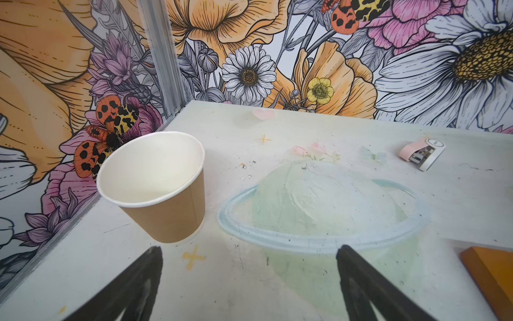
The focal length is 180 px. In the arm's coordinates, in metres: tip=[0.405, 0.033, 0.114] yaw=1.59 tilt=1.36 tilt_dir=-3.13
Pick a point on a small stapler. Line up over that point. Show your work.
Small stapler: at (421, 152)
Where the gripper would land: (246, 314)
Offset right in the image ~ 0.280 m
Offset up in the image ~ 0.182 m
Image right, in the arm's axes = (cos(yaw), sin(yaw)) = (cos(1.59), sin(1.59)) = (-0.019, 1.000)
Image up, in the arm's axes = (-sin(yaw), cos(yaw)) = (-1.000, -0.019)
Move = offset right * image right + offset up * image up = 0.280 * (-0.019, 1.000) + 0.182 * (-1.000, -0.019) = (-0.187, 0.277) m
Goal = tip + move = (0.405, 0.033) + (-0.187, 0.277) = (0.218, 0.310) m
Distance to move = sqrt((-0.187)**2 + 0.277**2) = 0.334 m
Lined up before moving (within 0.02 m)? 0.334 >= 0.02, so no
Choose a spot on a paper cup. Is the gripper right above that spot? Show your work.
Paper cup: at (150, 175)
Where the gripper would land: (246, 314)
Offset right in the image ~ -0.107 m
Offset up in the image ~ 0.102 m
Image right, in the arm's axes = (cos(yaw), sin(yaw)) = (cos(1.59), sin(1.59)) = (-0.019, 1.000)
Image up, in the arm's axes = (-sin(yaw), cos(yaw)) = (-1.000, -0.019)
Move = offset right * image right + offset up * image up = -0.107 * (-0.019, 1.000) + 0.102 * (-1.000, -0.019) = (-0.100, -0.109) m
Goal = tip + move = (0.405, 0.033) + (-0.100, -0.109) = (0.305, -0.076) m
Distance to move = sqrt((-0.100)**2 + (-0.109)**2) = 0.148 m
Lined up (within 0.02 m)? 0.148 >= 0.02, so no
